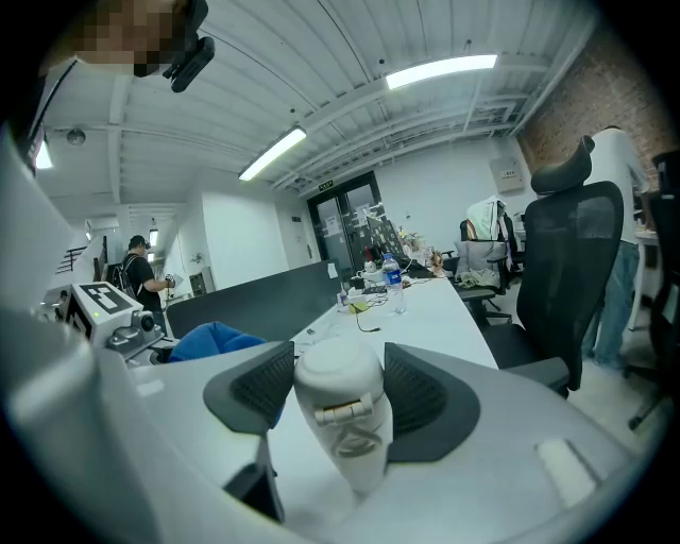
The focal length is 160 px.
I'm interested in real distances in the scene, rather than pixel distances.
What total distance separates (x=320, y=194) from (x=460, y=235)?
3.402 meters

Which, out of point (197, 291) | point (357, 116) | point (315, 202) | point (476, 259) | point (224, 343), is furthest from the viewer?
point (315, 202)

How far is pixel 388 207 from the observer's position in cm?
326.1

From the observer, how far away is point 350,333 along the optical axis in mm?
521

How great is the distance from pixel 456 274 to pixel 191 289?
3.719 metres

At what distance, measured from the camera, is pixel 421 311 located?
1.768 ft

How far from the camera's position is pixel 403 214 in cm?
313.3

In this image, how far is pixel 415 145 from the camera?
7.926 feet

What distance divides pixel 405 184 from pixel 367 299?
309.2cm

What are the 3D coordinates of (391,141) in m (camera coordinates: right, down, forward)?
(0.943, -2.278, 2.473)

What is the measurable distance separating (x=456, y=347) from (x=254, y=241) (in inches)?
115.19

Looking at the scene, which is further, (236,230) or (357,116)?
(236,230)

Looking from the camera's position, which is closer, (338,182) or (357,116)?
(357,116)

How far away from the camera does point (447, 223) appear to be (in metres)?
2.759

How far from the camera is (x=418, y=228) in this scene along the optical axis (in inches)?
119.79

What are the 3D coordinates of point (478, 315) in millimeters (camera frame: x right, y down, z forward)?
(713, 257, 662)

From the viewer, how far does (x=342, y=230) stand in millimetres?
3914

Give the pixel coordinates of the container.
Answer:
(340, 408)
